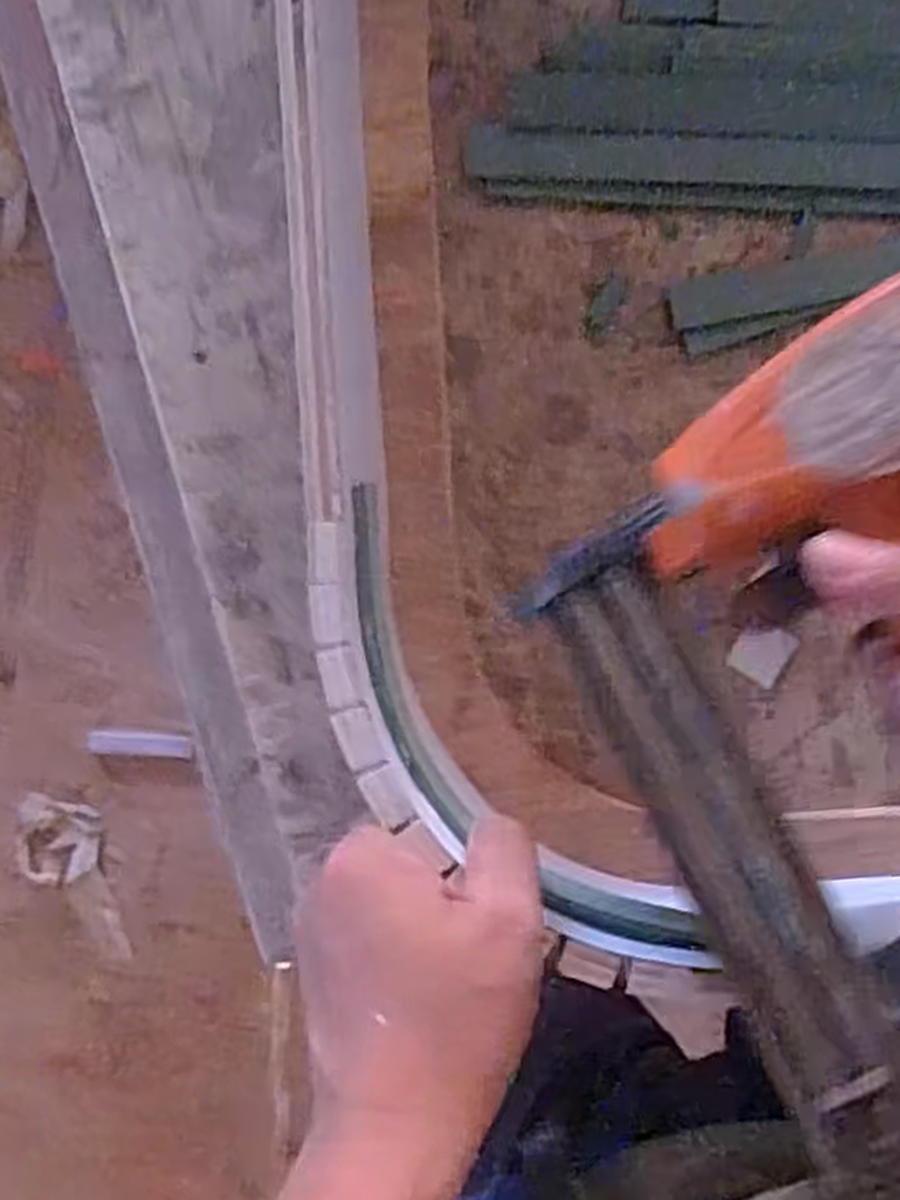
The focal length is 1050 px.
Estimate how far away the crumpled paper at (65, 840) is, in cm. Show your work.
Opposite edges: (48, 795), (49, 887)
Real span ≈ 11.5 cm
Span in the image = √((49 - 48)² + (887 - 795)²) = 92 px
Depth = focal length × real span / span in the image = 1050 × 11.5 / 92 = 131.2 cm
